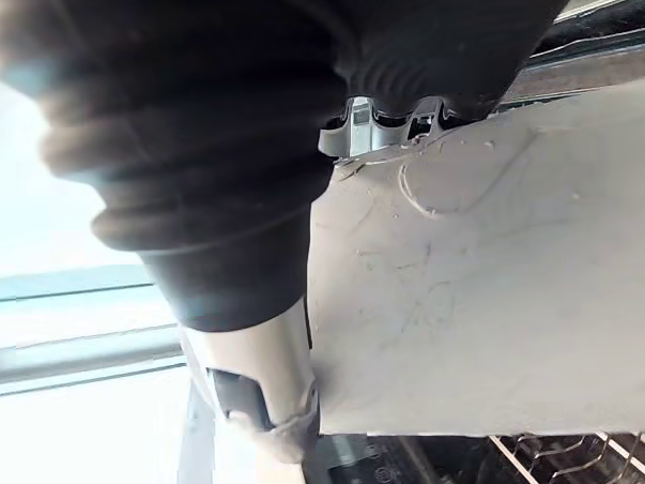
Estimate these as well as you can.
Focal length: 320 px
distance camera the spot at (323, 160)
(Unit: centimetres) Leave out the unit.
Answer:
6.1
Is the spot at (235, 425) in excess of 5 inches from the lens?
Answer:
No
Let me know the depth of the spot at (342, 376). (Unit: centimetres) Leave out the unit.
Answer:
9.0
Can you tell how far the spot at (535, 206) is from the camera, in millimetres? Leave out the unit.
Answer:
81
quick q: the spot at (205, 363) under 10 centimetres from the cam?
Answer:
Yes
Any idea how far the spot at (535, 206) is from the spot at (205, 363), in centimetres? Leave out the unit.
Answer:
8.5
